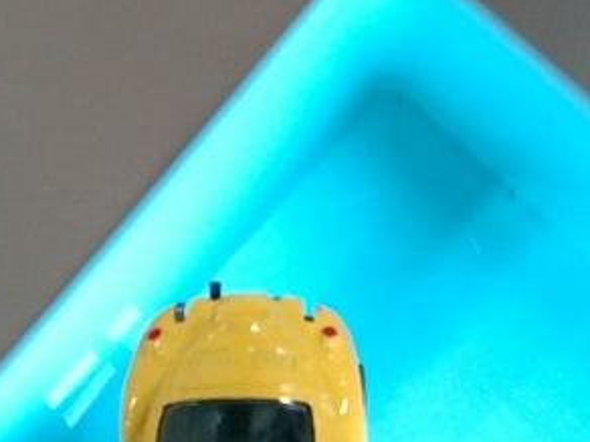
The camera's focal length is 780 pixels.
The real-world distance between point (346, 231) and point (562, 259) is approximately 8 centimetres.
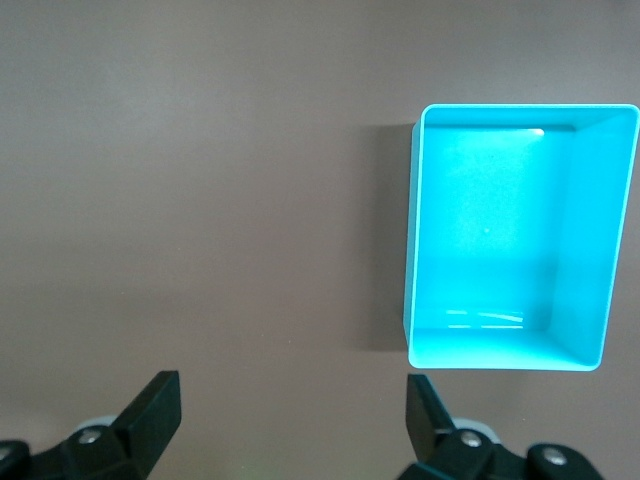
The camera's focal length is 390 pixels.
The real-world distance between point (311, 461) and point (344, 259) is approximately 35 centimetres.
